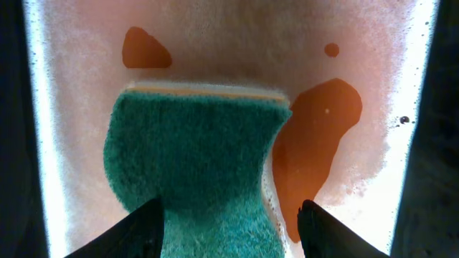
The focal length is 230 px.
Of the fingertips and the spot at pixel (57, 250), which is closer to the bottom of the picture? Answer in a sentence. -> The spot at pixel (57, 250) is nearer the bottom of the picture than the fingertips.
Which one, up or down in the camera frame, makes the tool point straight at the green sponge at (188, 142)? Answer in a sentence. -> To line up on the green sponge, the camera view shows the gripper should go up.
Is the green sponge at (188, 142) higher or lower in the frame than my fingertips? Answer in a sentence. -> The green sponge at (188, 142) is higher in the frame.
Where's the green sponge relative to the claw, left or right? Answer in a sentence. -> In the photo, the green sponge is found to the left of the gripper.
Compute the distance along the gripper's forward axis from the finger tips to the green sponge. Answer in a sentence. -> In the pointing direction, the distance still to close between the jaws and the green sponge is 6 mm.
